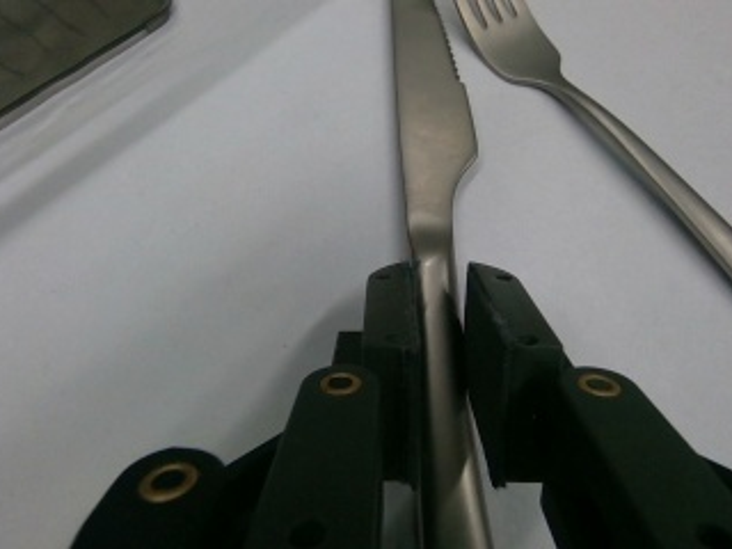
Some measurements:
Query: Work out how far the knife at (431,117) is from the spot at pixel (589,239). I need it in mm.
Result: 50
Query: Check which of the spot at pixel (547,106) and the spot at pixel (431,193) is farther from the camera.
Result: spot at pixel (547,106)
Query: Camera-to-knife at (431,117) range? I need it in mm.
Result: 124
Query: depth of the spot at pixel (579,101) relative to the spot at pixel (621,419), how much more
I need it in mm.
Result: 77
Query: What depth does the camera see the spot at pixel (589,239) at? I need it in mm.
Result: 122
Query: How far back from the lens is the spot at pixel (14,232)? I need it in mm.
Result: 125
